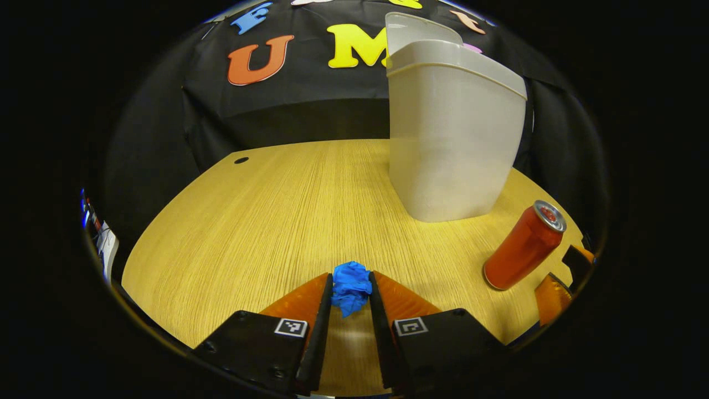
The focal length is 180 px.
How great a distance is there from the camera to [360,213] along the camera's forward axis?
252mm

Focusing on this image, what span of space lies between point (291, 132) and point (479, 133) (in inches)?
23.16

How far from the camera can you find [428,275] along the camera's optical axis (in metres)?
0.163

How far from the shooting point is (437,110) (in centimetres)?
14.1

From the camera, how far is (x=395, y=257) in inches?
7.31

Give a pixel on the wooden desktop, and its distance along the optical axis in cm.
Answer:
[266, 221], 23.6 cm

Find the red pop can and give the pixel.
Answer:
(523, 246)

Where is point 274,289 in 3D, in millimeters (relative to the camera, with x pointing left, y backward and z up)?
(79, -150, -98)

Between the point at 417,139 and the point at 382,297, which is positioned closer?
the point at 382,297

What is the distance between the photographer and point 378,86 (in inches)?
19.03

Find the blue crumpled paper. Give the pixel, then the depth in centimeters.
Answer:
(351, 287), 12.1 centimeters

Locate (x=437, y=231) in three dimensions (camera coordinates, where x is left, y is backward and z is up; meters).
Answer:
(-0.115, -0.216, -0.041)

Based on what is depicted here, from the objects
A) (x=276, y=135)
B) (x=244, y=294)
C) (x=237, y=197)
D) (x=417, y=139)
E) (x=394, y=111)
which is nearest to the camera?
(x=244, y=294)

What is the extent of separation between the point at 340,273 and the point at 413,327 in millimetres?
88

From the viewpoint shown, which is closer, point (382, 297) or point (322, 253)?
point (382, 297)

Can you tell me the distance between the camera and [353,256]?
0.190 meters

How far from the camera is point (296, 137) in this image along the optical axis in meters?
0.576

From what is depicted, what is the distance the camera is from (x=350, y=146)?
52.5cm

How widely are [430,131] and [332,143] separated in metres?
0.440

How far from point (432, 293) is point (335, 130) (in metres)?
0.603

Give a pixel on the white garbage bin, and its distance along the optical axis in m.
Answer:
(451,133), 0.153 m
